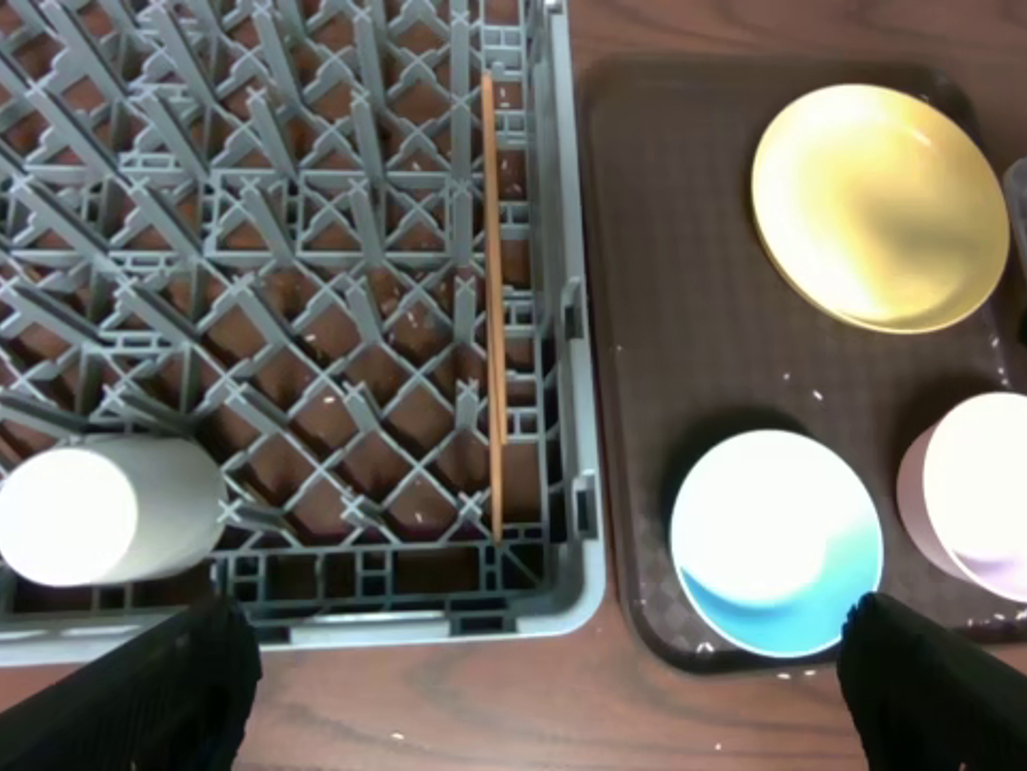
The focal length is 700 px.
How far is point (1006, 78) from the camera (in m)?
0.53
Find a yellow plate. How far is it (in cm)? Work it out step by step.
Position in the image: (880, 204)
Edge pixels: (757, 148), (1002, 271)
Size in the image = sqrt((1002 - 757)^2 + (271 - 148)^2) = 274 px
True size ≈ 18.5 cm
Depth = focal length * true size / size in the image = 700 * 18.5 / 274 = 47.3 cm
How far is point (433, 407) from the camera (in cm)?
40.6
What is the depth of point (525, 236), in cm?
44.1
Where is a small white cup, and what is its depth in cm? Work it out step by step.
Position in the image: (110, 504)
Edge pixels: (102, 441), (116, 580)
Size in the image = sqrt((116 - 102)^2 + (580 - 441)^2) = 140 px
True size ≈ 6.0 cm
Depth = focal length * true size / size in the image = 700 * 6.0 / 140 = 30.0 cm
